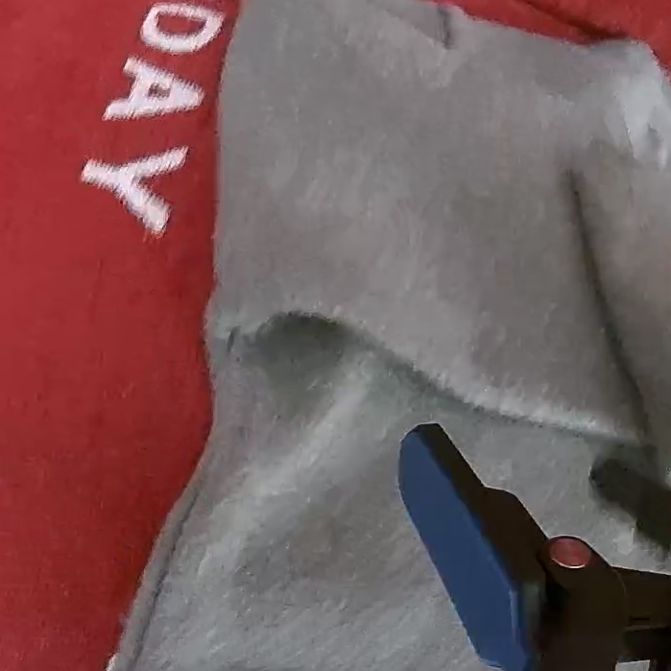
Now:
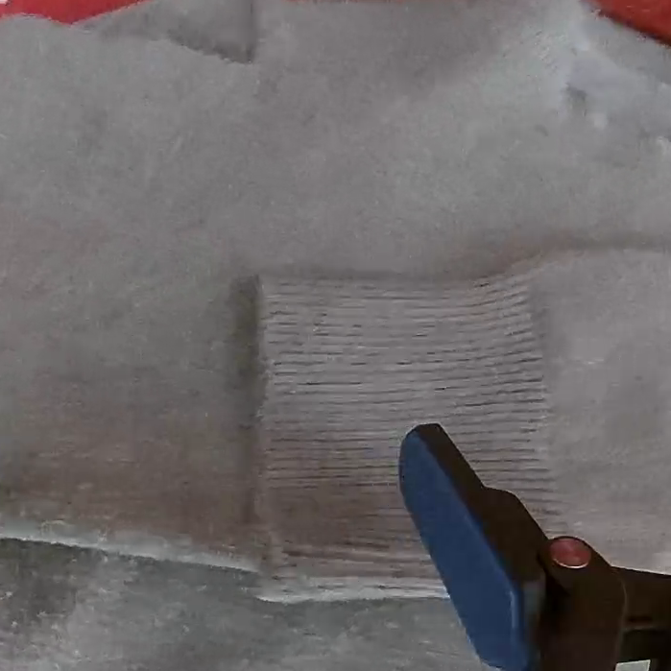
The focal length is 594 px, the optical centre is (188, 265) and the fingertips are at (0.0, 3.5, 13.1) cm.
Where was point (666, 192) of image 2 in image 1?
out of view
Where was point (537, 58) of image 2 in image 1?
[628, 101]
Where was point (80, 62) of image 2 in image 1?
[339, 14]
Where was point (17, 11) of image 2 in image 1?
out of view
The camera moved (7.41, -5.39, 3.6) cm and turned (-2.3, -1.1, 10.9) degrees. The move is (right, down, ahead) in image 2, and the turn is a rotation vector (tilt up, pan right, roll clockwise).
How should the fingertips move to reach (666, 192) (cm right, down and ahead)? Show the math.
In image 1: out of view, so can't triangulate
Depth ~ 17.1 cm
Right of the camera ~ 18.3 cm
Down from the camera ~ -2.8 cm
Offset = (right, down, depth) - fingertips = (18.3, -2.8, 17.1) - (0.0, 3.5, 13.1) = (18.3, -6.3, 4.0) cm
Between the fingers? no
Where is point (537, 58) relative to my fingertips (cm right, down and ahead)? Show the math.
In image 1: (628, 101)
Lens distortion: too large to triangulate
Depth ~ 17.7 cm
Right of the camera ~ 12.5 cm
Down from the camera ~ -7.5 cm
Offset = (right, down, depth) - fingertips = (12.5, -7.5, 17.7) - (0.0, 3.5, 13.1) = (12.5, -11.0, 4.6) cm
Between the fingers? no
